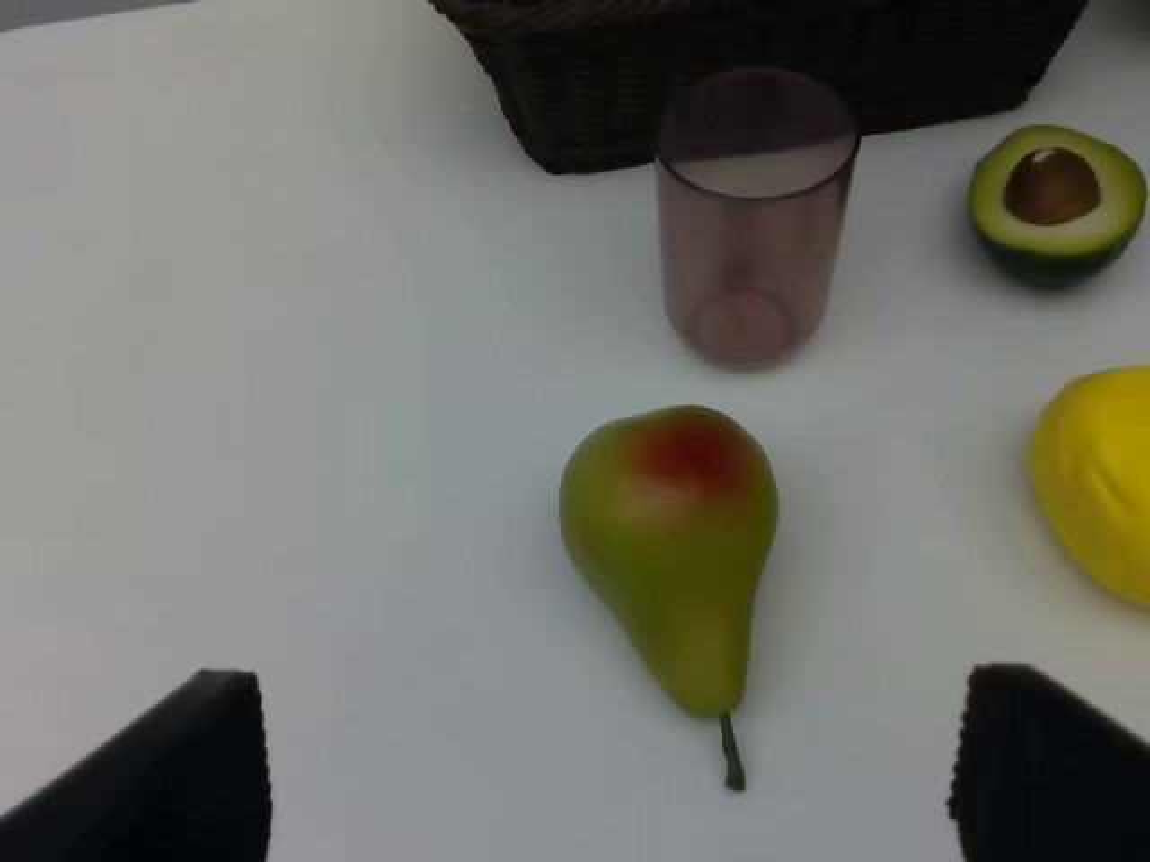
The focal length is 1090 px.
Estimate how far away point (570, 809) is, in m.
0.340
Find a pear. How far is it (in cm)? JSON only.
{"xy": [669, 541], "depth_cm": 33.3}
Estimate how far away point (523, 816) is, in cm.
33.9
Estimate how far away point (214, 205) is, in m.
0.501
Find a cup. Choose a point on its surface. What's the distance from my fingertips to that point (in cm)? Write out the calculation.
Where the fingertips would meet: pixel (615, 704), depth ≈ 12.4 cm
Cup: pixel (753, 216), depth ≈ 35.4 cm
Ahead = object depth − fingertip depth = 35.4 − 12.4 = 23.0 cm
Right of the fingertips ≈ 5.1 cm
Down from the fingertips ≈ -10.2 cm
Total distance = √(ahead² + right² + down²) = √(23.0² + 5.1² + (-10.2)²) = 25.7 cm
